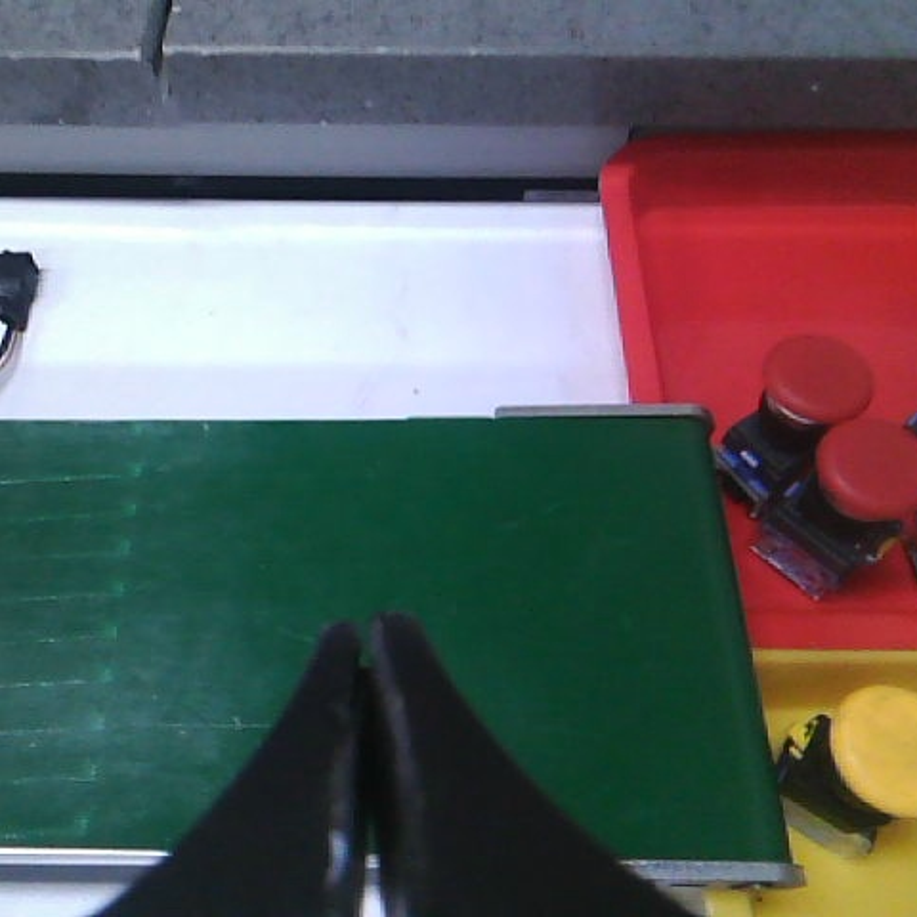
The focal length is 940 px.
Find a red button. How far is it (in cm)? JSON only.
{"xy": [875, 469], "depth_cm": 31.7}
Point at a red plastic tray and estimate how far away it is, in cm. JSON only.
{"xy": [753, 239], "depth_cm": 46.8}
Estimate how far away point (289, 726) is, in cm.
8.6
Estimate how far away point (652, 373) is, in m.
0.395
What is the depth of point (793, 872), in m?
0.269
